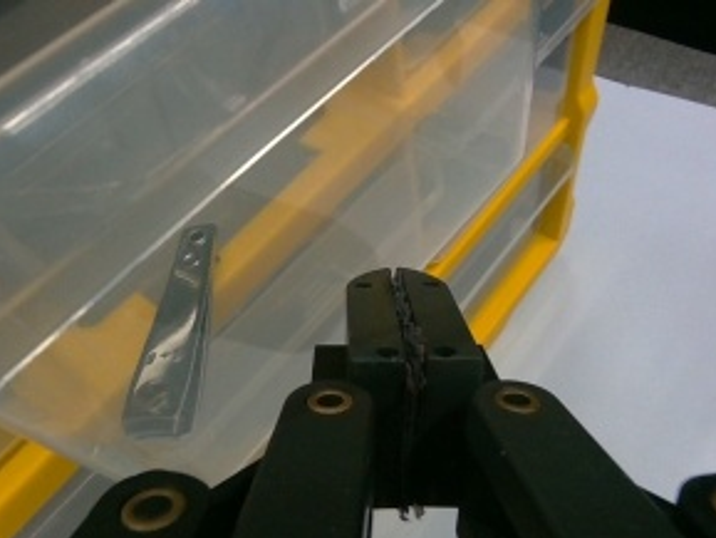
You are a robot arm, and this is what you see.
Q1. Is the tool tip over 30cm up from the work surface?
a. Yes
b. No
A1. b. No

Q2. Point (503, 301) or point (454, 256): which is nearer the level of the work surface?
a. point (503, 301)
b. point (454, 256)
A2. a. point (503, 301)

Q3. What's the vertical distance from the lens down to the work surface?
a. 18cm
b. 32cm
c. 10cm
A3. b. 32cm

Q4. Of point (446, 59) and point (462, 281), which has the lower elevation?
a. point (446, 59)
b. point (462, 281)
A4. b. point (462, 281)

